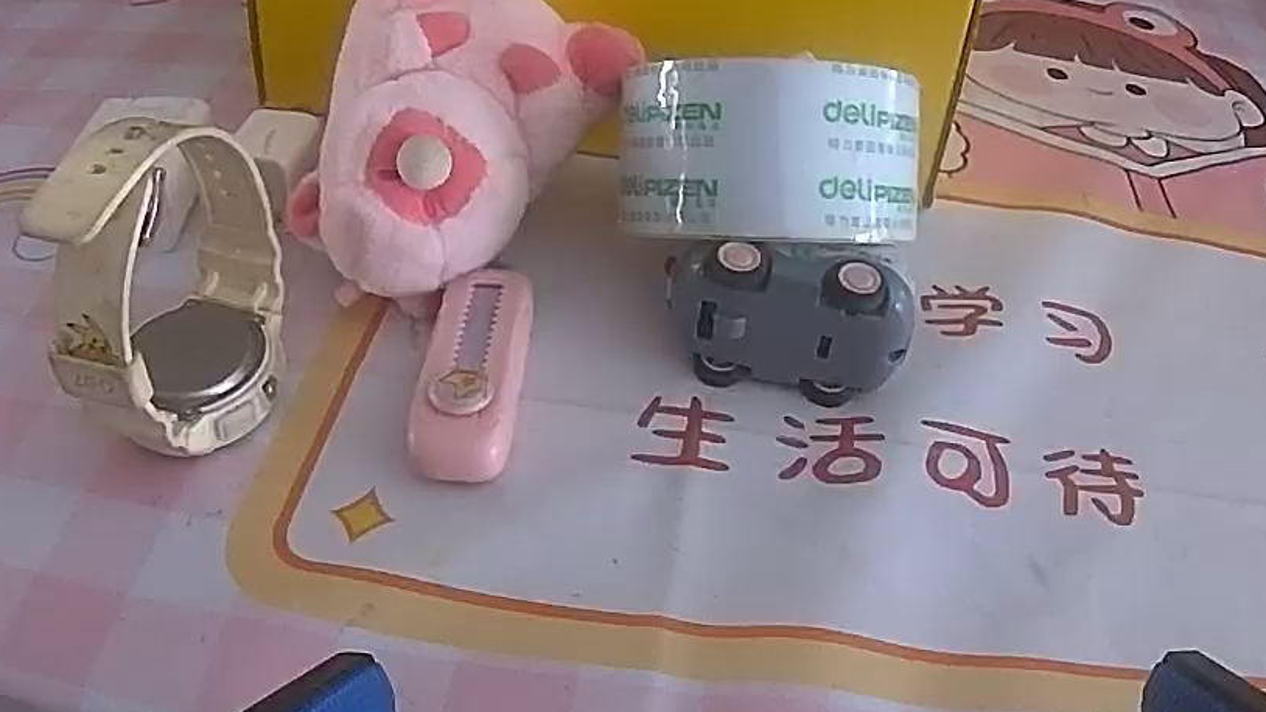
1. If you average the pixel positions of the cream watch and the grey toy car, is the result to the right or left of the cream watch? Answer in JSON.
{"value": "right"}
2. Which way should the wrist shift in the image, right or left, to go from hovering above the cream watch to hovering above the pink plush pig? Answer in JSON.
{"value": "right"}
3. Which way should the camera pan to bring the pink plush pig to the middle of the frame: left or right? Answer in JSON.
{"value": "left"}
